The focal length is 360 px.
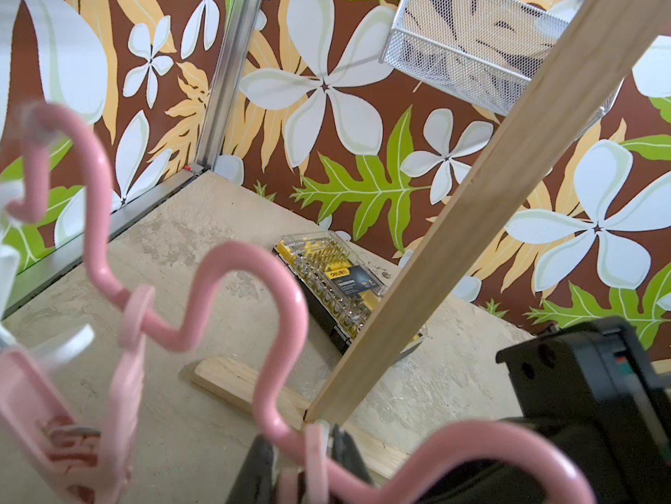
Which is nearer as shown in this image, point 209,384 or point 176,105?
point 209,384

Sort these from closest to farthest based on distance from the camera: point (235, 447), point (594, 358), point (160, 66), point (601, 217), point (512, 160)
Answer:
point (594, 358) < point (512, 160) < point (235, 447) < point (160, 66) < point (601, 217)

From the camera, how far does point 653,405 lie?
4.76 inches

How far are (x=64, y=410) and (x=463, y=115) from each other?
617 millimetres

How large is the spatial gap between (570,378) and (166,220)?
0.431 metres

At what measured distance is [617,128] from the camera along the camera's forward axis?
56.9 centimetres

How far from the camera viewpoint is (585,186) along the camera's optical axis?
61.2 centimetres

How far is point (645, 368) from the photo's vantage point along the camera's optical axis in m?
0.125

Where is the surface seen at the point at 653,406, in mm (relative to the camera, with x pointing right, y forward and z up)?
(98, 121, -45)

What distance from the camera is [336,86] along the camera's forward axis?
588mm

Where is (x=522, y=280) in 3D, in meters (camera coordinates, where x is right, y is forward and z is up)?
(0.345, 0.702, -0.049)

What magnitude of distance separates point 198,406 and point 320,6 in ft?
1.765

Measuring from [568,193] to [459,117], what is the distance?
0.217 m

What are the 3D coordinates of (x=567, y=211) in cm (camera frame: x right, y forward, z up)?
(38.3, 63.4, 6.4)

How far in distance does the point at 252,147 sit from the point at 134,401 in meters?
0.619

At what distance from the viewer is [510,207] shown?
0.607ft

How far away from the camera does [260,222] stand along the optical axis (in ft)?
1.755

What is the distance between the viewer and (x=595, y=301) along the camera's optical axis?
27.65 inches

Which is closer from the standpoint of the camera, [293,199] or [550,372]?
[550,372]

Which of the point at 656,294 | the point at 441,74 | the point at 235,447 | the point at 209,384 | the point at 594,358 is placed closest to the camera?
the point at 594,358

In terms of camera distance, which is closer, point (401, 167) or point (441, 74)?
point (441, 74)

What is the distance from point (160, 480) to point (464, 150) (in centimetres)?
58.3

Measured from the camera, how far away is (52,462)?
7.7cm
